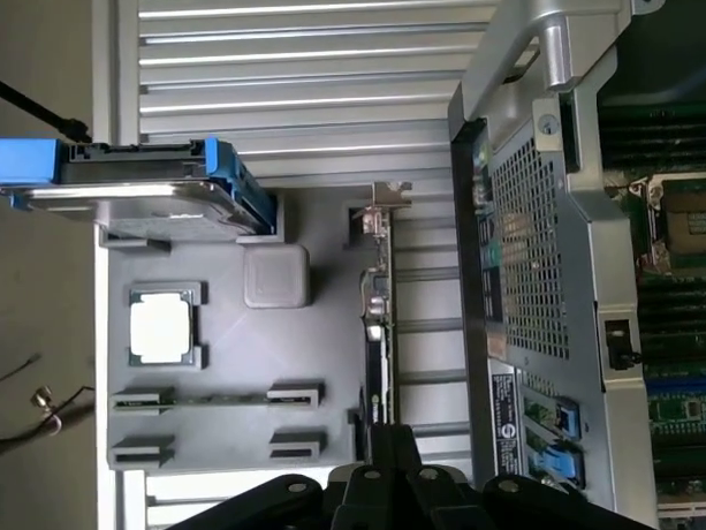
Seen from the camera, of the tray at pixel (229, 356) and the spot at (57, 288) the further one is the spot at (57, 288).
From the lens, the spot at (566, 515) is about 8.9cm away.
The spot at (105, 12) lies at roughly 36.3cm from the camera.
